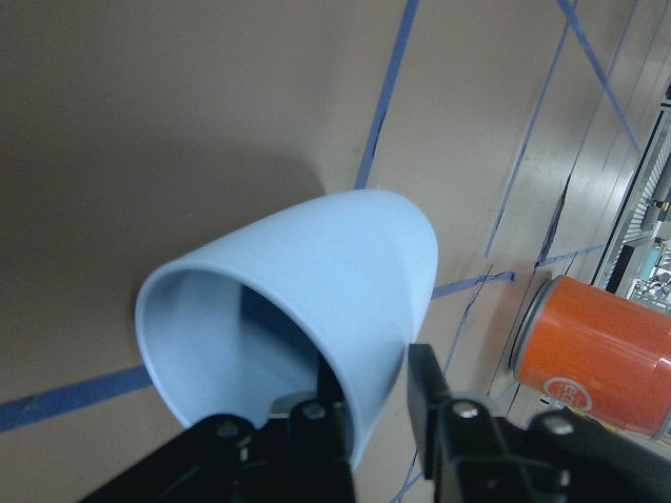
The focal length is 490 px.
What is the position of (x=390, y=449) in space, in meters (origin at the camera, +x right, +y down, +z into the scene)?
(0.048, 0.175, 0.434)

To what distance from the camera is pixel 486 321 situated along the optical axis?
54.4cm

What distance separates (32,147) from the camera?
123 millimetres

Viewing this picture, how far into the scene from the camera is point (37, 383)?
14.7 cm

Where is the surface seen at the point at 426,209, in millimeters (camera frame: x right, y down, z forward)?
(58, -27, 315)

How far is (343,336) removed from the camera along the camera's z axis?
0.432 ft

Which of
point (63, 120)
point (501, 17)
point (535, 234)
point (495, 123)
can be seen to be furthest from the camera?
point (535, 234)

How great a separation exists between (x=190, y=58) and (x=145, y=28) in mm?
16

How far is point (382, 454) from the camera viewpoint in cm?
42.1

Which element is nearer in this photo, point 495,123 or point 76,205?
point 76,205

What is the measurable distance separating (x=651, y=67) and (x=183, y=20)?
3.000ft

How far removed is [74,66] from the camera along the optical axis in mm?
123

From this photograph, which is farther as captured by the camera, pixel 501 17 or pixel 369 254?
pixel 501 17

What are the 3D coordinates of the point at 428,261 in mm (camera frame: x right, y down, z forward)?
(37, 4, 197)

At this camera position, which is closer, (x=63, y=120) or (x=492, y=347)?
(x=63, y=120)

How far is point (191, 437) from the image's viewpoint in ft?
0.339

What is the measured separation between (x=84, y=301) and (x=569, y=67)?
0.455 metres

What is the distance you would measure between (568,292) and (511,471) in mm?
690

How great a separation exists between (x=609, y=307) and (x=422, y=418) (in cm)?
65.4

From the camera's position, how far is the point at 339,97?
8.17 inches

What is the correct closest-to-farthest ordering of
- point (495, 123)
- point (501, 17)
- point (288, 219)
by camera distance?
point (288, 219), point (501, 17), point (495, 123)

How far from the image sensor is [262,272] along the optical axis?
5.08 inches

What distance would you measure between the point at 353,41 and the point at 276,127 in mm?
52
